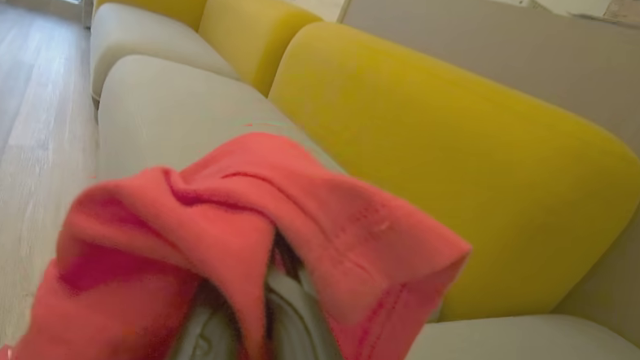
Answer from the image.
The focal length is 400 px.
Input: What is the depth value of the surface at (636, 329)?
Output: 86.3 centimeters
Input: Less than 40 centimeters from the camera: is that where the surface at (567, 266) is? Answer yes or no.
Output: No
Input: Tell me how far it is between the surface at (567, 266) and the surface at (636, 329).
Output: 21.0 centimeters
